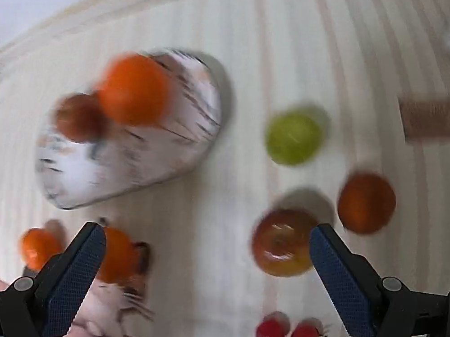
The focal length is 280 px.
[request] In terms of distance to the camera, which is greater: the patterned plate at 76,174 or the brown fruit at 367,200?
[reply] the patterned plate
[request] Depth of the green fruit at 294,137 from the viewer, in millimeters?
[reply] about 222 mm
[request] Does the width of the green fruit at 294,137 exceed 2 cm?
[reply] yes
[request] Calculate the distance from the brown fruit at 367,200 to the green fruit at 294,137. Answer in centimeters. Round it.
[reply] about 8 cm
